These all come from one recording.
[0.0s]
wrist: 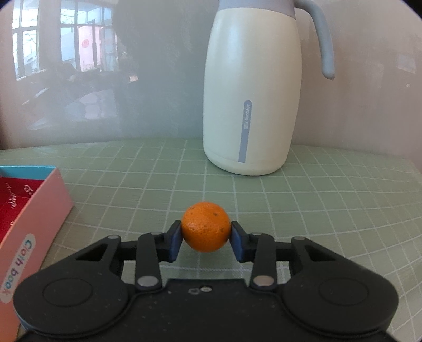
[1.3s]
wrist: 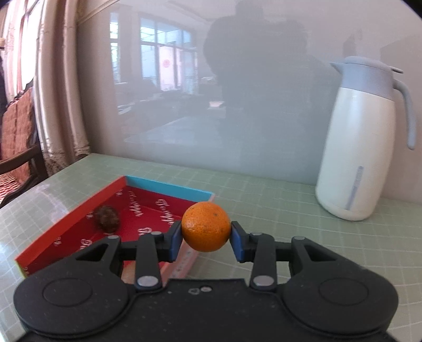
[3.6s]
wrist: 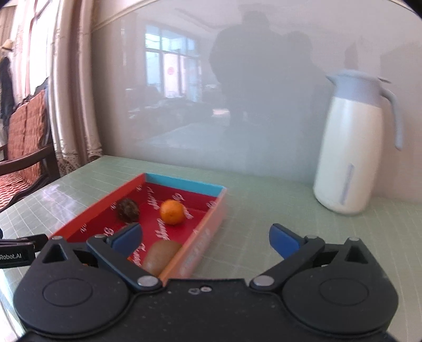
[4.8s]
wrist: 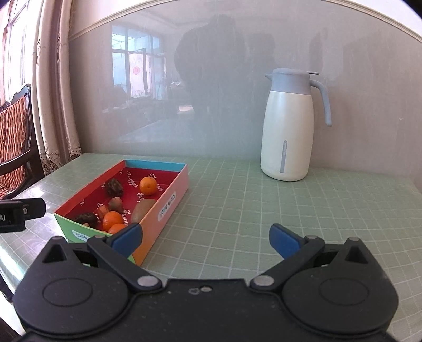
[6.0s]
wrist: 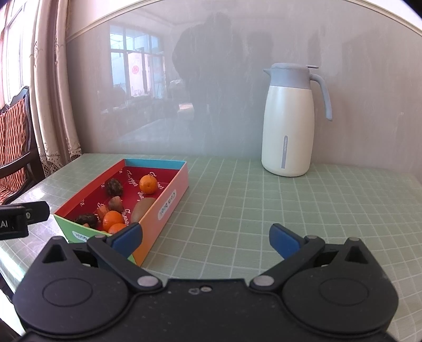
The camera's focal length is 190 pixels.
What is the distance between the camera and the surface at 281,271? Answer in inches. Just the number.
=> 2.4
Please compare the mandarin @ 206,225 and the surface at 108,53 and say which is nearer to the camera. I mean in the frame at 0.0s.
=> mandarin @ 206,225
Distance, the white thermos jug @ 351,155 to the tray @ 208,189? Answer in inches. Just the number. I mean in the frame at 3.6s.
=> 9.7
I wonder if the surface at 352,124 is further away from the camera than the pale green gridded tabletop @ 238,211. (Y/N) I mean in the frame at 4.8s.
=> Y
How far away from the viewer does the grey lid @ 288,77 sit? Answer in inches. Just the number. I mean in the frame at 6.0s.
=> 13.6
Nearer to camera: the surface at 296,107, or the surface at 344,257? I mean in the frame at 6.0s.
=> surface at 344,257
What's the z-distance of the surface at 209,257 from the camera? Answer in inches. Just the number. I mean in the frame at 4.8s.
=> 10.0
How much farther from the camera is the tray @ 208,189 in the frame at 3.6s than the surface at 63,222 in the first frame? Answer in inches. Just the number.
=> 5.3
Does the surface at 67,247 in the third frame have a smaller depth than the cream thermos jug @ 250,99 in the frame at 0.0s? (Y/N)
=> Y
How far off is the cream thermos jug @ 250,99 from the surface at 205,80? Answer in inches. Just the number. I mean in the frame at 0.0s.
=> 2.7
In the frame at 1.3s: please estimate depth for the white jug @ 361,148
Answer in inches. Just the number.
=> 8.3
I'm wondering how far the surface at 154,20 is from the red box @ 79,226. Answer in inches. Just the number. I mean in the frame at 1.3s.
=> 19.0
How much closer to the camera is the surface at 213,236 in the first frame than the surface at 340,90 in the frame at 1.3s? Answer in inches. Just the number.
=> 4.4
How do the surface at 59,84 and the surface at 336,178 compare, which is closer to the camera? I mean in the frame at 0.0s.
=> surface at 336,178
